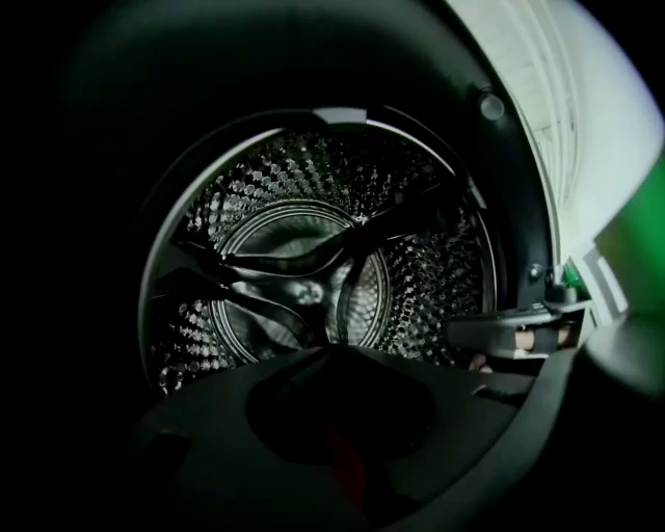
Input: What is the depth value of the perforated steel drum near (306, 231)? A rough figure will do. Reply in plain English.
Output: Its depth is about 44 centimetres.
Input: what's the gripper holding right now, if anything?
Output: nothing that I can see
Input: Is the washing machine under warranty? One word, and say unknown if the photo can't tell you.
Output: Unknown
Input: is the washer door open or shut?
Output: open
